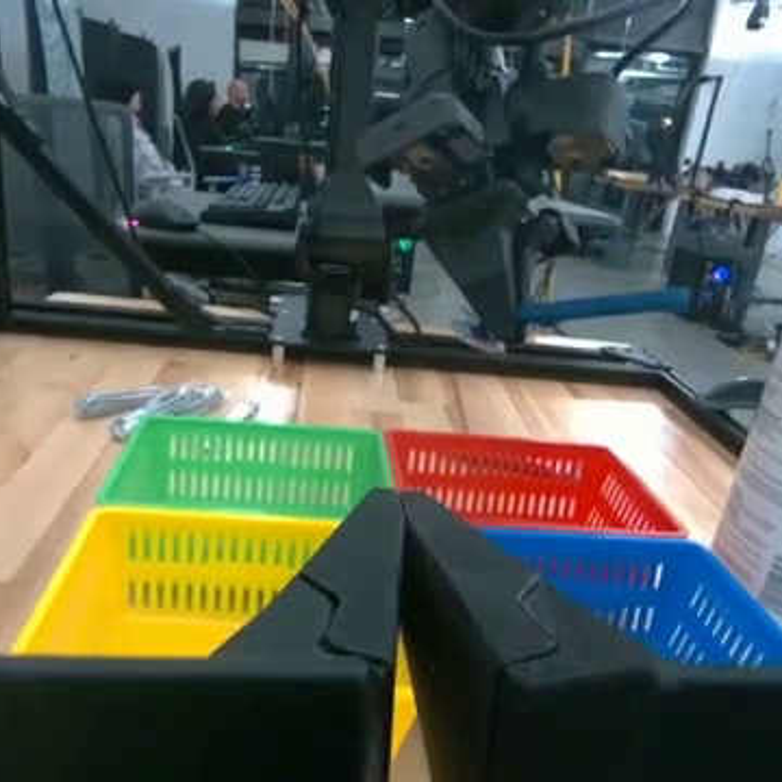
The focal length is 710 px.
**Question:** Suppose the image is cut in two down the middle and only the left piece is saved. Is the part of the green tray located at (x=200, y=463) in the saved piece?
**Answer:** yes

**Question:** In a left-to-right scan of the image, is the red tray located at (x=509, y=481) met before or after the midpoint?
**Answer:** after

